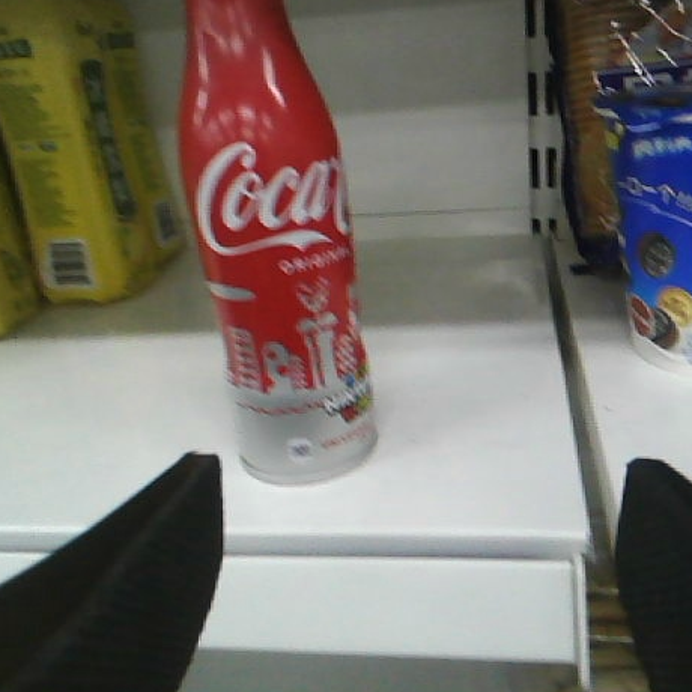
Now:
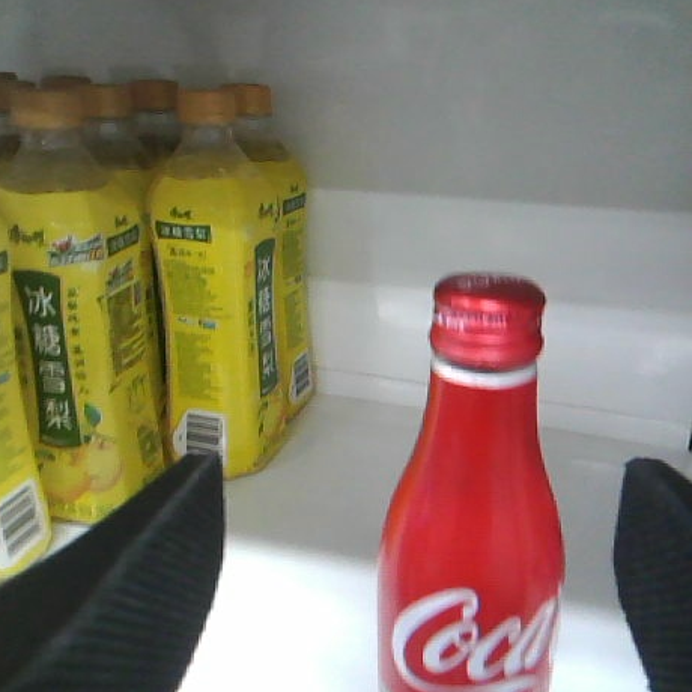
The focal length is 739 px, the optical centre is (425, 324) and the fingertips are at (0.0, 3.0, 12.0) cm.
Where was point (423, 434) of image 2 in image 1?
[189, 29]
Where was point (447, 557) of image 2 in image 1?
[221, 117]
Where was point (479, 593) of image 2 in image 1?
[253, 146]
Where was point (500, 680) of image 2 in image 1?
[292, 229]
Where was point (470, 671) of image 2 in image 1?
[263, 219]
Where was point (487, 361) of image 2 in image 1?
out of view
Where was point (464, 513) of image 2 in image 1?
[228, 83]
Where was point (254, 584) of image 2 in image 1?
[128, 355]
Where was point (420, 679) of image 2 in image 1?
[226, 243]
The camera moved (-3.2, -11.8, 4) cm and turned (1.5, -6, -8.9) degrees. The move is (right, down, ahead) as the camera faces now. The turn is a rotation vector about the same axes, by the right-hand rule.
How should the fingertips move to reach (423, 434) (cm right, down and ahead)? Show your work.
Same point in image 1: (189, 29)
Lens distortion: small
Corrected for the turn = (189, 29) rotated by (-1.5, 6, 8.9) degrees = (318, 32)
Parallax in y = 32 - 434 = -402 px
Pixels from centre = 32 - 324 = -292 px
Depth = (focal length * move down - pixels from centre * move ahead) / parallax = (739 * (-11.8) - (-292) * 4) / (-402) = (-8720.2 - (-1168)) / (-402) = -7552.2 / (-402) = 18.8 cm
Right of the camera = (x - centre x) * depth / focal length = (423 - 425) * 18.8 / 739 = -0.1 cm
Down from the camera = (y - centre y) * depth / focal length = (434 - 324) * 18.8 / 739 = 2.8 cm
From the fingertips = (right, down, depth) - fingertips = (-0.1, 2.8, 18.8) - (0.0, 3.0, 12.0) = (-0.1, -0.2, 6.8) cm
Between the fingers? no
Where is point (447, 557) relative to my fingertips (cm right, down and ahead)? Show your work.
Same point in image 1: (221, 117)
Lens distortion: small
Corrected for the turn = (221, 117) rotated by (-1.5, 6, 8.9) degrees = (335, 119)
Parallax in y = 119 - 557 = -438 px
Pixels from centre = 119 - 324 = -205 px
Depth = (focal length * move down - pixels from centre * move ahead) / parallax = (739 * (-11.8) - (-205) * 4) / (-438) = (-8720.2 - (-820)) / (-438) = -7900.2 / (-438) = 18.0 cm
Right of the camera = (x - centre x) * depth / focal length = (447 - 425) * 18.0 / 739 = 0.5 cm
Down from the camera = (y - centre y) * depth / focal length = (557 - 324) * 18.0 / 739 = 5.7 cm
From the fingertips = (right, down, depth) - fingertips = (0.5, 5.7, 18.0) - (0.0, 3.0, 12.0) = (0.5, 2.7, 6.0) cm
Between the fingers? no
